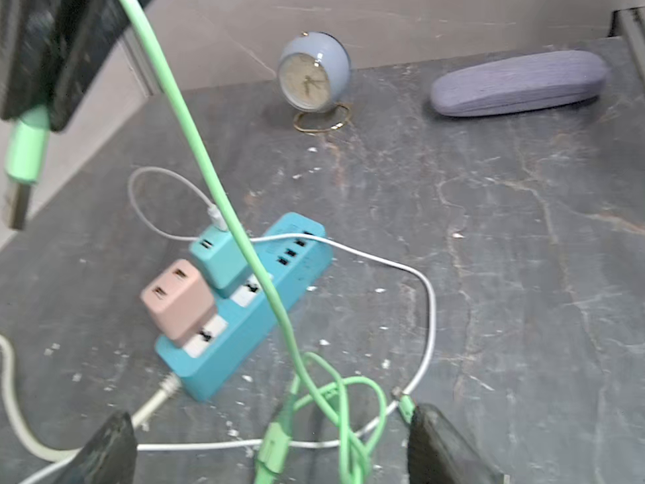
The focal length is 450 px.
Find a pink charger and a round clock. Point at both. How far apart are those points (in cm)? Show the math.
Pink charger: pixel (177, 300), depth ≈ 30.9 cm
Round clock: pixel (311, 77), depth ≈ 53.1 cm
Difference in the image plane ≈ 22.7 cm
Depth difference = 53.1 - 30.9 = 22.2 cm
Straight-line distance = √(difference in the image plane² + depth difference²) = √(22.7² + 22.2²) = 31.8 cm
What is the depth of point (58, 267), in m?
0.51
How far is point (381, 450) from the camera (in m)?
0.26
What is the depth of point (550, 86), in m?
0.43
